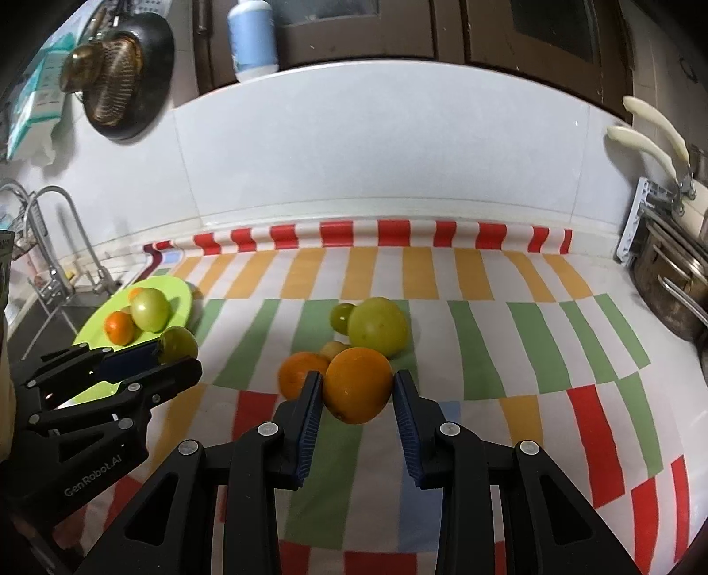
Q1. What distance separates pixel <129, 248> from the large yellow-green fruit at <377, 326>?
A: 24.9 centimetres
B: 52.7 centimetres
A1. B

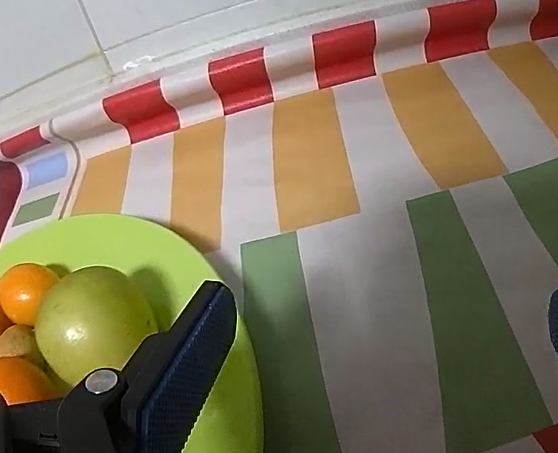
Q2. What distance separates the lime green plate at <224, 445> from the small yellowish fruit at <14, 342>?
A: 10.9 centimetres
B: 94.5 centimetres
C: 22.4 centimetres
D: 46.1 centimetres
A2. A

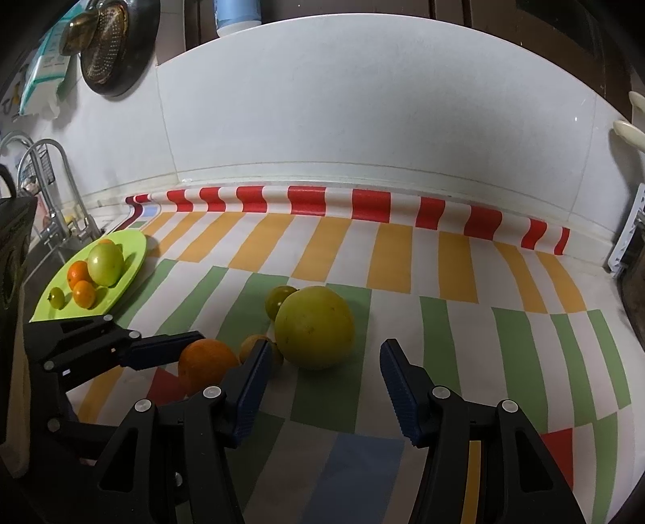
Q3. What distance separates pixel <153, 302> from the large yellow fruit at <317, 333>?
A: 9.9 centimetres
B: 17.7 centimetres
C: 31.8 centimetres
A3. B

